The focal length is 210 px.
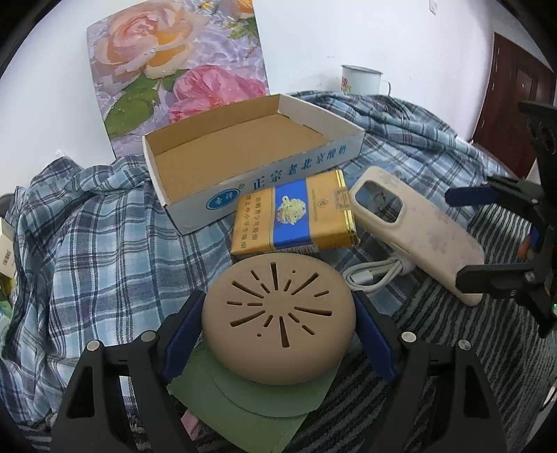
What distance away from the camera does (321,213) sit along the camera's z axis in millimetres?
135

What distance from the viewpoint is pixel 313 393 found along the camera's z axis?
8.5 cm

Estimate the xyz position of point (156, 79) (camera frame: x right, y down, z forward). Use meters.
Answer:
(-0.194, -0.248, 0.232)

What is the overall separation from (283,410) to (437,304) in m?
0.125

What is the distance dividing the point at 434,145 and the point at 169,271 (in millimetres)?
410

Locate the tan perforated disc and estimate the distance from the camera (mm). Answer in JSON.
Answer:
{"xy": [279, 317], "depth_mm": 98}

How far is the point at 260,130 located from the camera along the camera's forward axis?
0.299m

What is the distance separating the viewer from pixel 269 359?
0.079 meters

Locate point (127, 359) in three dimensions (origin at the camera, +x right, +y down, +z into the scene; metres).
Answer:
(-0.058, 0.047, 0.057)

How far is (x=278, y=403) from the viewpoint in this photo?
3.14 inches

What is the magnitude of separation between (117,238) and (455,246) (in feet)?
1.063

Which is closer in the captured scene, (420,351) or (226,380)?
(420,351)

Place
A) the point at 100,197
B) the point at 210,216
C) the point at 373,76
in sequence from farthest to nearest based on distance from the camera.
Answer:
the point at 373,76 → the point at 100,197 → the point at 210,216

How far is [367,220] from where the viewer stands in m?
0.144

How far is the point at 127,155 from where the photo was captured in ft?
0.823

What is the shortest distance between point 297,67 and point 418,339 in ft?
1.835

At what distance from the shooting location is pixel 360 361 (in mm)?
104

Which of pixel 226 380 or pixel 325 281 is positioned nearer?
pixel 226 380
